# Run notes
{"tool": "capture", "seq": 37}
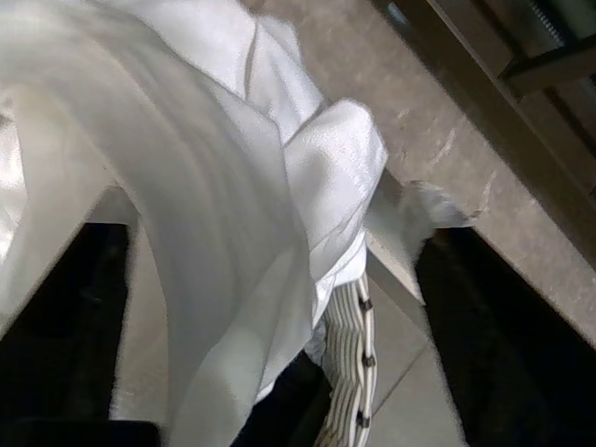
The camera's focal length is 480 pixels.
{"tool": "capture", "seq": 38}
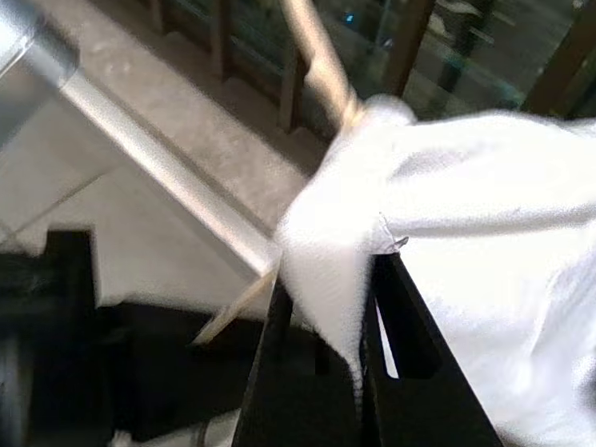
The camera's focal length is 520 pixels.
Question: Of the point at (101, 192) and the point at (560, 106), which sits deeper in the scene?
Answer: the point at (101, 192)

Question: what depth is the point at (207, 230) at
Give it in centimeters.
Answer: 95.2 centimeters

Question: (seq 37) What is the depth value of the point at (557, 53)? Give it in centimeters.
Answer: 36.0 centimeters

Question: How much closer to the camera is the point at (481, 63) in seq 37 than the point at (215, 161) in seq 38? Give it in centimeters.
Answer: 36.6 centimeters

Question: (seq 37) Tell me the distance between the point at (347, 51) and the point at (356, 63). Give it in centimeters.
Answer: 1.3 centimeters

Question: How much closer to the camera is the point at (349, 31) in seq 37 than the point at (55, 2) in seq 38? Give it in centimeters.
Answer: 49.3 centimeters

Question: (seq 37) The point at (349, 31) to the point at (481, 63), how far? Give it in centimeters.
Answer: 10.7 centimeters

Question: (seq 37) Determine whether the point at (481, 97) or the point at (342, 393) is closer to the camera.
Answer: the point at (342, 393)

